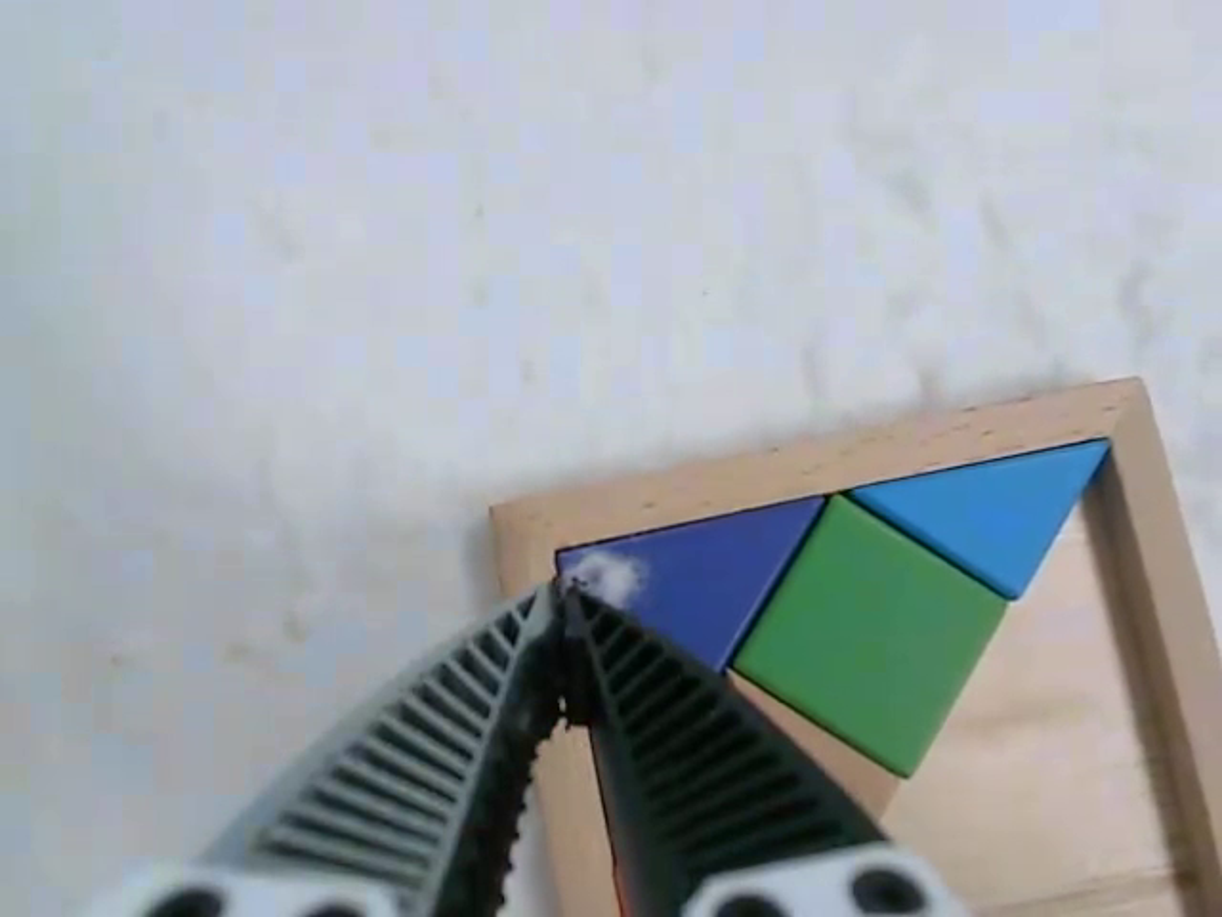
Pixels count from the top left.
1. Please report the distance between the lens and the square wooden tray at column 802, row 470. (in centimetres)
about 15.6 centimetres
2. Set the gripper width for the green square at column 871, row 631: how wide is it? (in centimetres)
about 3.5 centimetres
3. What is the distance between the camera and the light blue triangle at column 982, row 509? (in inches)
about 6.1 inches
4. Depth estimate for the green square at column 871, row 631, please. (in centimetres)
about 14.8 centimetres
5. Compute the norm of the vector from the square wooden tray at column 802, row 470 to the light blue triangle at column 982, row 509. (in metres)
about 0.032 metres
